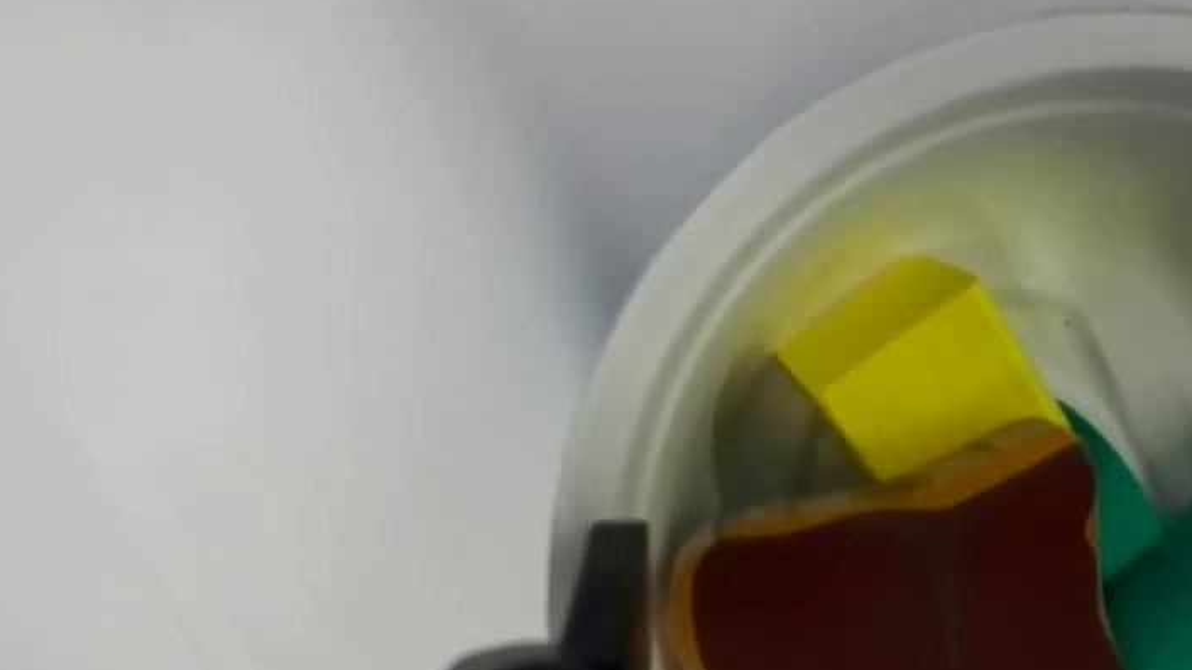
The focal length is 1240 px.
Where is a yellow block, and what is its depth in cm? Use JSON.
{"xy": [907, 362], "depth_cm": 19.3}
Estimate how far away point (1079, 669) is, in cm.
18.9
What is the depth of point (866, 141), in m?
0.156
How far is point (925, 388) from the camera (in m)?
0.194
